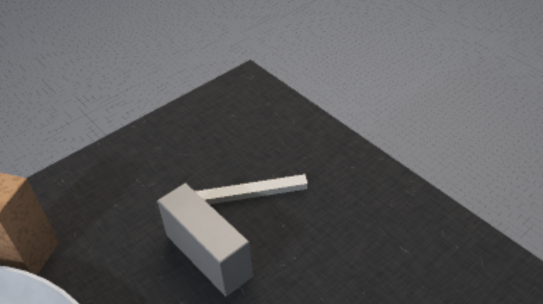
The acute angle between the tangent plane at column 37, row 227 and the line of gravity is 0°.
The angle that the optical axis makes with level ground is 45°.
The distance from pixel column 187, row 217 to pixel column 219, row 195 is 6.7 cm.
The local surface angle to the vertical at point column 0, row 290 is 52°.
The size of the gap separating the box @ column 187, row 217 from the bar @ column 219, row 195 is 1.3 cm.
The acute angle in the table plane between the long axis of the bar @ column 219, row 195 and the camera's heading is 83°.
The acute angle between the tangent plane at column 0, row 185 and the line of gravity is 90°.
